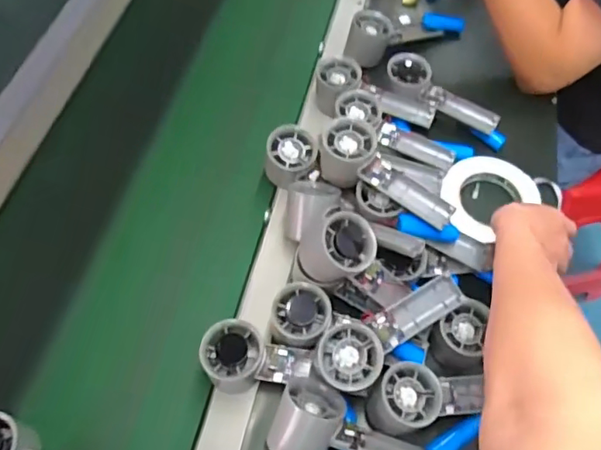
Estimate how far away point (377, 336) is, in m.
0.483
